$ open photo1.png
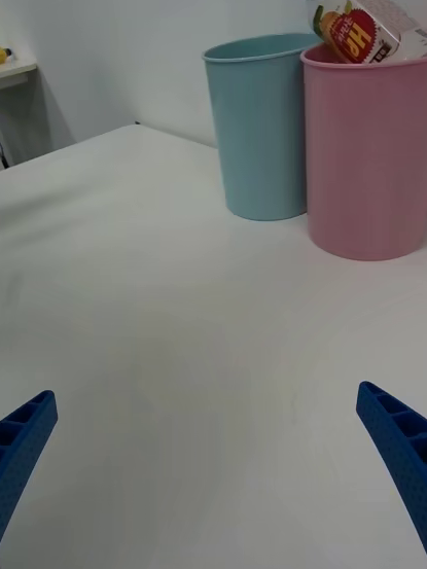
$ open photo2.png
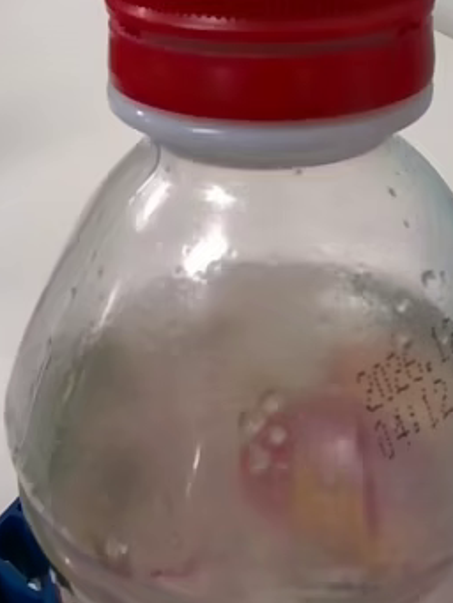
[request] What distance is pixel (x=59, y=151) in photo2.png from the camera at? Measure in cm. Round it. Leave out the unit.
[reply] 42
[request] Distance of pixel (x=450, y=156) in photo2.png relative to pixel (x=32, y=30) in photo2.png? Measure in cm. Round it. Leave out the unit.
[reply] 36
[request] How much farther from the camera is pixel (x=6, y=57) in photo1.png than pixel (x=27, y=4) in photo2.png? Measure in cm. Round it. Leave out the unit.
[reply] 110
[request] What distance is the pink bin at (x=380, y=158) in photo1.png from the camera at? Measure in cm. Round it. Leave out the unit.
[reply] 42
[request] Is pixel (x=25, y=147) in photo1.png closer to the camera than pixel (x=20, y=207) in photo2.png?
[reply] No.
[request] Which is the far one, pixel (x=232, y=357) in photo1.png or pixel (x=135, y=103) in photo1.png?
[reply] pixel (x=135, y=103) in photo1.png
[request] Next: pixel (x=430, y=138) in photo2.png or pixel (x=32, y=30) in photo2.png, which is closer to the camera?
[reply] pixel (x=430, y=138) in photo2.png
